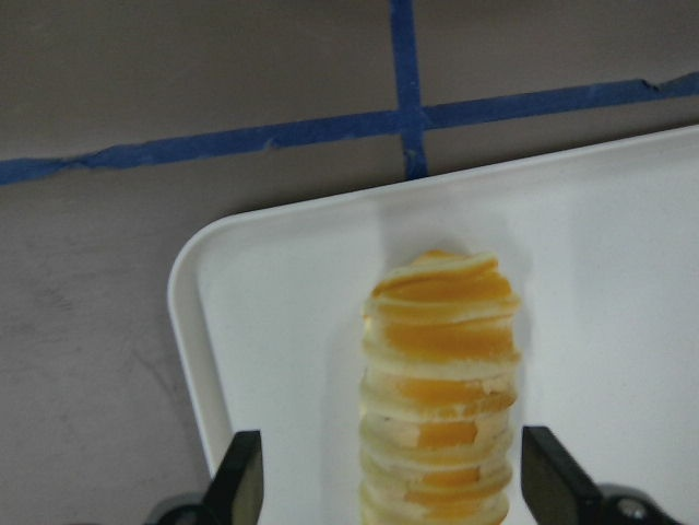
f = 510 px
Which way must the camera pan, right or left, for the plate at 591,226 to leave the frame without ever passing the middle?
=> Left.
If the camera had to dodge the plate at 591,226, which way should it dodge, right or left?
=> Left.
